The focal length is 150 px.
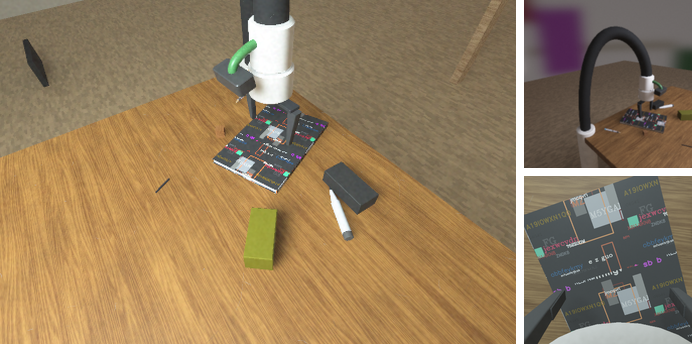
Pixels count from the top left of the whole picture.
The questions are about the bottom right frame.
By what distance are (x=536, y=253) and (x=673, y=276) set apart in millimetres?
157

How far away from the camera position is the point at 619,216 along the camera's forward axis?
15.7cm

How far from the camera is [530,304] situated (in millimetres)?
200

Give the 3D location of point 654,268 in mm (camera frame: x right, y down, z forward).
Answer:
(53, 9, 170)

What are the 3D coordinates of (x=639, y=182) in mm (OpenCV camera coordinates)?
(33, -79, 148)

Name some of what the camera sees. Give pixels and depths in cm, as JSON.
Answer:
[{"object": "book", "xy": [611, 256], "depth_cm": 16.8}]

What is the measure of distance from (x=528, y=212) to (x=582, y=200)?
0.07 m

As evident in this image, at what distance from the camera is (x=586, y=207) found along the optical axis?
0.514 feet

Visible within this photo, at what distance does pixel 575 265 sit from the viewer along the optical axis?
17.3 centimetres

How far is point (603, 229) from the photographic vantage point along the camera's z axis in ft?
0.53

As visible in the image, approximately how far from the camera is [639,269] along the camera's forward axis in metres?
0.17

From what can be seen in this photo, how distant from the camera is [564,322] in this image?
0.20 metres

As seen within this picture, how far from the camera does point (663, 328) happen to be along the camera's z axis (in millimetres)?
189
